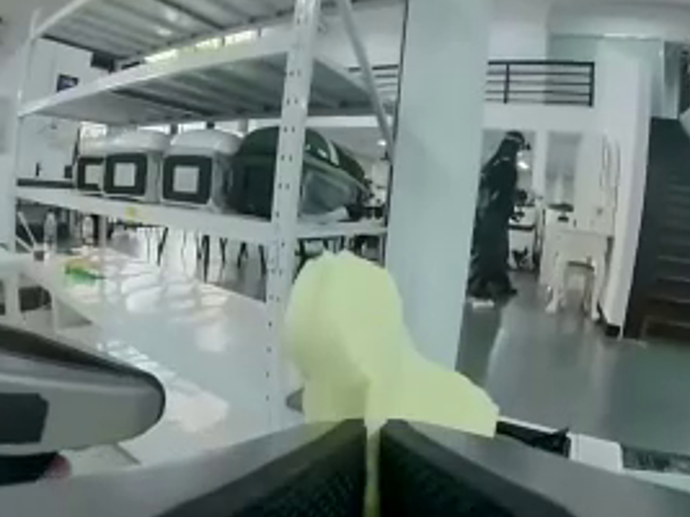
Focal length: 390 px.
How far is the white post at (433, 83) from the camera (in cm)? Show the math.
Real size ≈ 25.5 cm
Edges: (398, 81), (480, 86)
Size in pixels = √((480 − 398)² + (86 − 81)²) = 82 px
Distance = focal length × real size / size in pixels = 390 × 25.5 / 82 = 121.3 cm
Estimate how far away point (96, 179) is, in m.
1.337
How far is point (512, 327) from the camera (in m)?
2.943
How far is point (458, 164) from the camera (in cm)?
115.2
